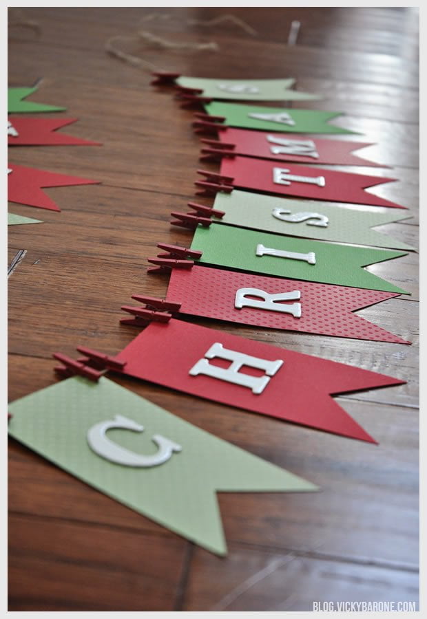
Query: How far apart, point to point, are the red mini clothespin @ (149, 312) and the red pennant flag @ (248, 374), in cm?
Result: 6.2cm.
Query: I wonder which is bigger, the red mini clothespin @ (149, 312) or the red pennant flag @ (248, 374).
Result: The red pennant flag.
Query: Estimate depth: the red mini clothespin @ (149, 312). Answer in cm.
Result: 52.8cm.
